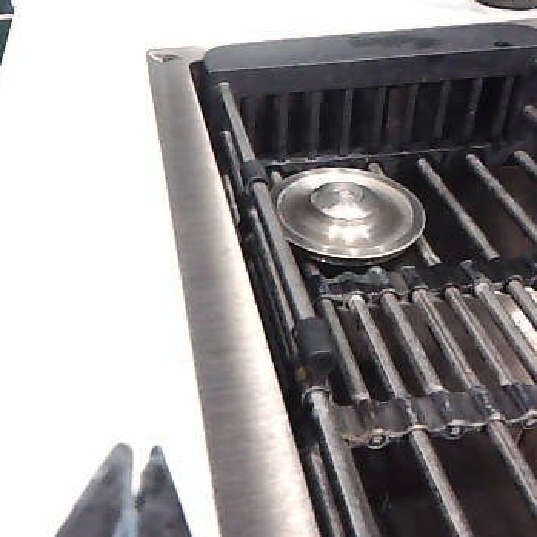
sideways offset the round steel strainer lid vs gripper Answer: 8.4 centimetres right.
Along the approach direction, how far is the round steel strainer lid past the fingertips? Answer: 25.3 centimetres.
